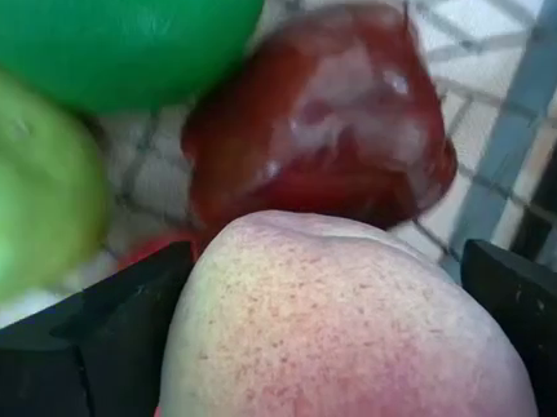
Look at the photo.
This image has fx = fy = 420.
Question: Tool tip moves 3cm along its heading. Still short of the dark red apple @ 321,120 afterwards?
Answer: No.

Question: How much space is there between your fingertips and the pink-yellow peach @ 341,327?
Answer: The fingertips are 4.1cm from the pink-yellow peach @ 341,327.

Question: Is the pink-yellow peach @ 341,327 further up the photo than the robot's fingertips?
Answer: No.

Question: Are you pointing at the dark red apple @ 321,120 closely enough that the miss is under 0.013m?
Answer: No.

